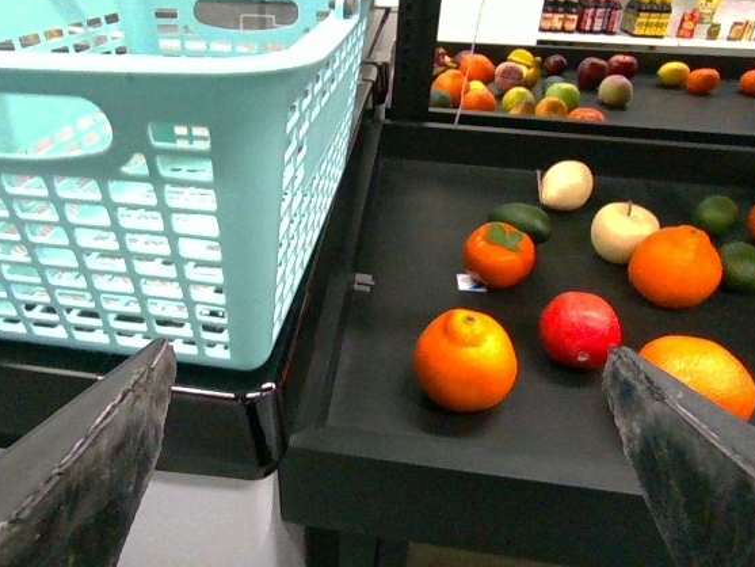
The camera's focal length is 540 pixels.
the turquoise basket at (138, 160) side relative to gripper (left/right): Left
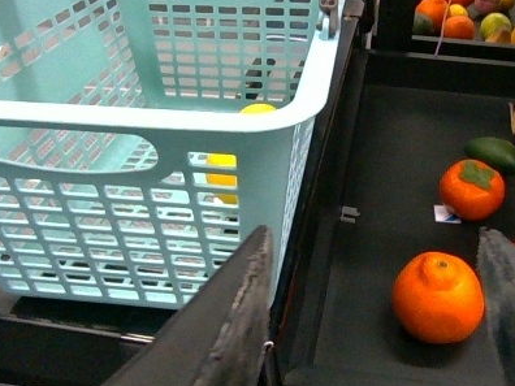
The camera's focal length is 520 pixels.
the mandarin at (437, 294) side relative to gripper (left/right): Right
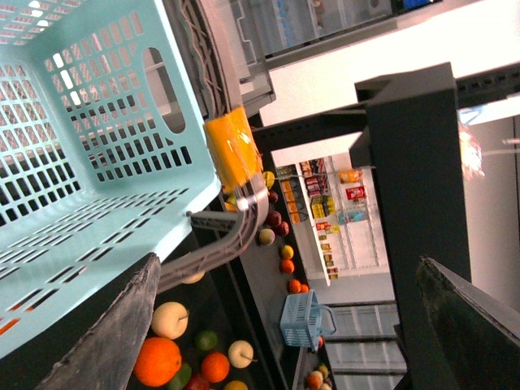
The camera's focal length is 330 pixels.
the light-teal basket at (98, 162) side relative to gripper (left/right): Left
